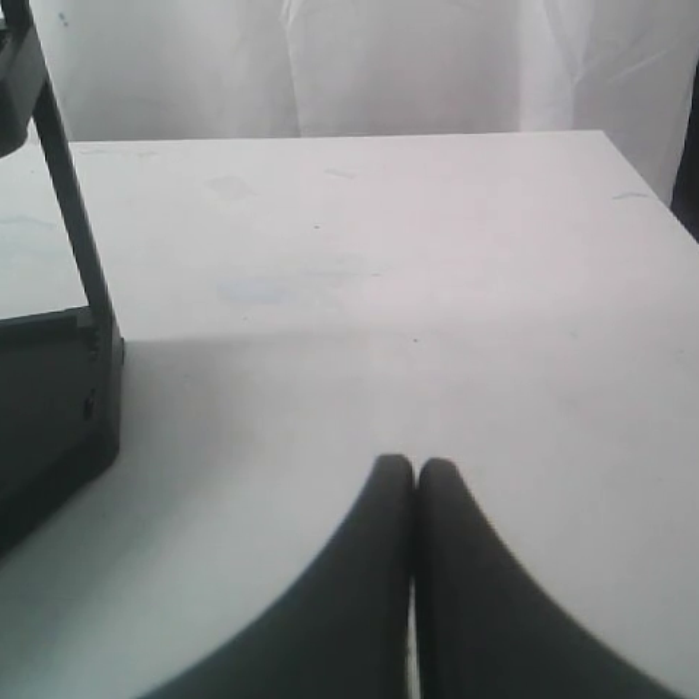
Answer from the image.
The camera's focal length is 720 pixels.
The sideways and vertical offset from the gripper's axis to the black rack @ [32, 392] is 193 millimetres left and 92 millimetres down.
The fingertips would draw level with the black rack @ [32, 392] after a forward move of 236 millimetres.
